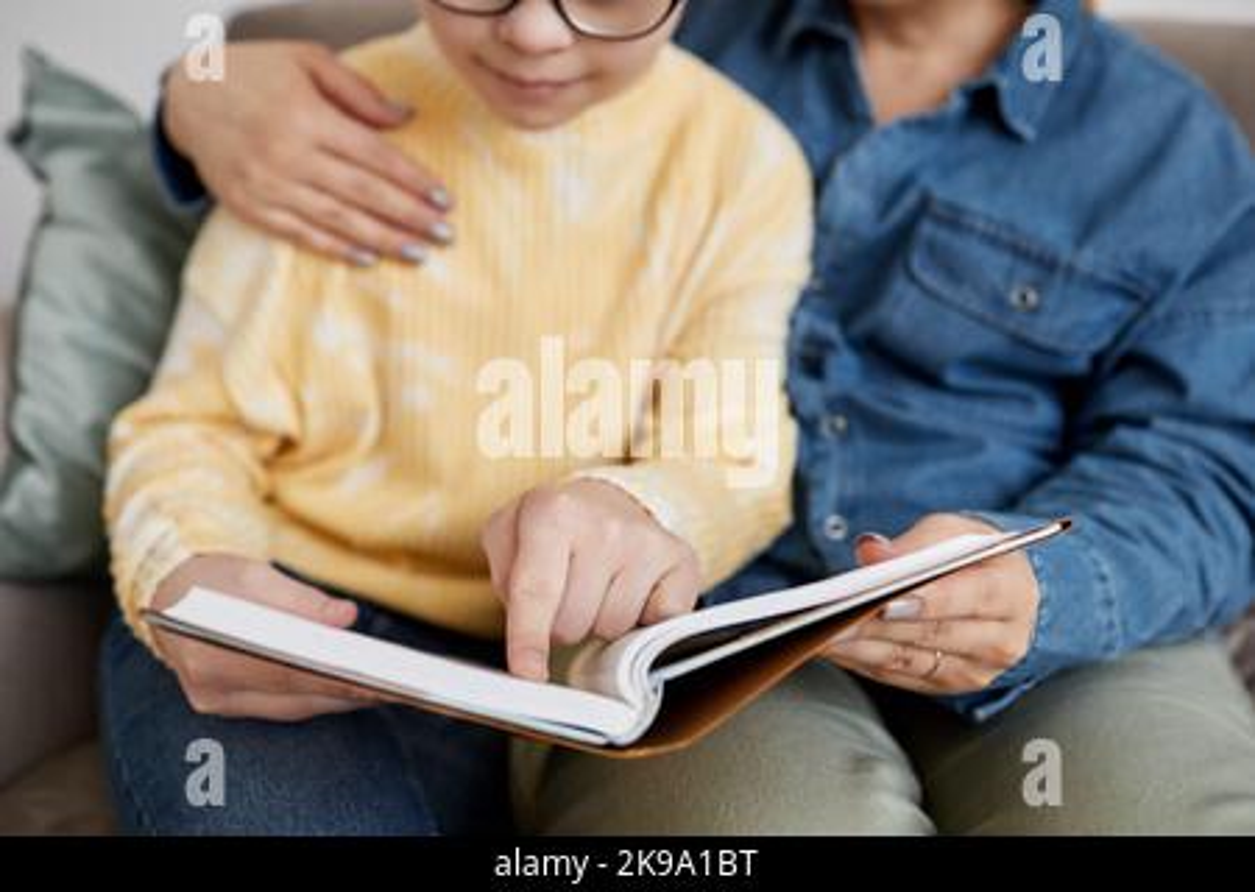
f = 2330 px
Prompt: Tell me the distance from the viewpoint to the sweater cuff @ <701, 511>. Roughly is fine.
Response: I'd say 115 centimetres.

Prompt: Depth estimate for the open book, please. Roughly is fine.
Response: The open book sits about 95 centimetres away.

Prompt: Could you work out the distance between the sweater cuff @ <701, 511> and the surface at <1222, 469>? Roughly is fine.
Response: 29 centimetres or so.

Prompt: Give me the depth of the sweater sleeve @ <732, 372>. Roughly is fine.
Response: Roughly 120 centimetres from the viewpoint.

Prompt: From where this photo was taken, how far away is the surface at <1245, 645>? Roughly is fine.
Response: It's about 140 centimetres away.

